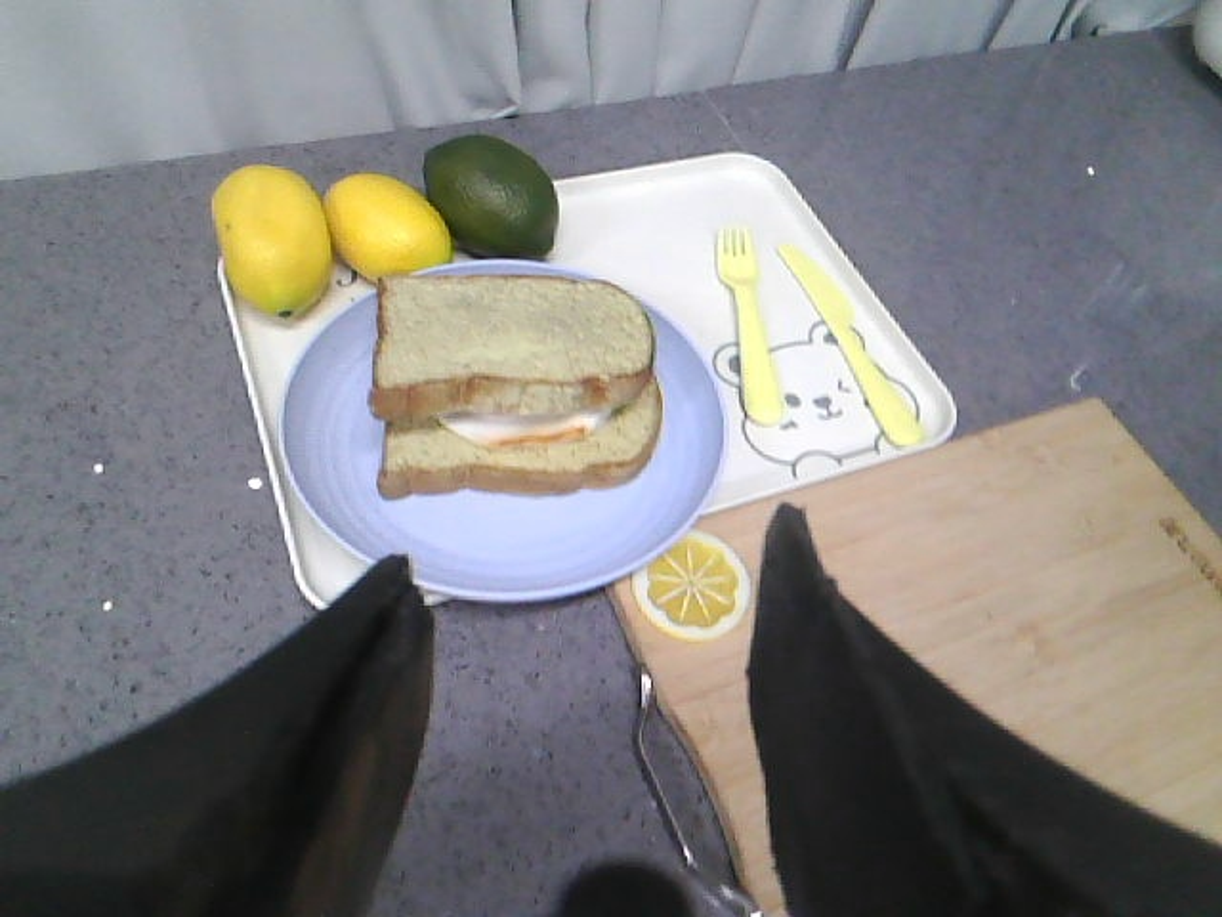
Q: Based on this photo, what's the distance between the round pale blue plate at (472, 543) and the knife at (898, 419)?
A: 10.1 inches
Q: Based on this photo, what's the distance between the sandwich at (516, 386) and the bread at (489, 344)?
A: 1.3 inches
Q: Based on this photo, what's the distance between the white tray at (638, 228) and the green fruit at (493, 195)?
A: 4.6 inches
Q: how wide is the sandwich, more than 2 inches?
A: yes
